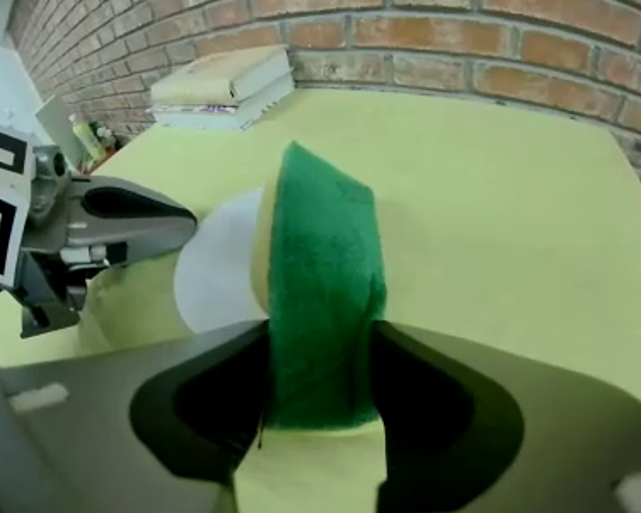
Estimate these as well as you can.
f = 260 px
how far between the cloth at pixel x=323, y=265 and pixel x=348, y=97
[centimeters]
35.8 centimeters

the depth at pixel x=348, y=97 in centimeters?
35.6 centimeters

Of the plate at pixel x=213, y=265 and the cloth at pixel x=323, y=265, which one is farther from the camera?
The plate

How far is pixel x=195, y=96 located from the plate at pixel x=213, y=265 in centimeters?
29.3 centimeters

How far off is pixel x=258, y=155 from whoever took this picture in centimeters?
30.2 centimeters

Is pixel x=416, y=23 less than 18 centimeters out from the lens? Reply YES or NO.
NO

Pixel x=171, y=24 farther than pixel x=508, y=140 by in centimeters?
13.7 centimeters

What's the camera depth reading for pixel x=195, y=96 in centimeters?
32.6 centimeters

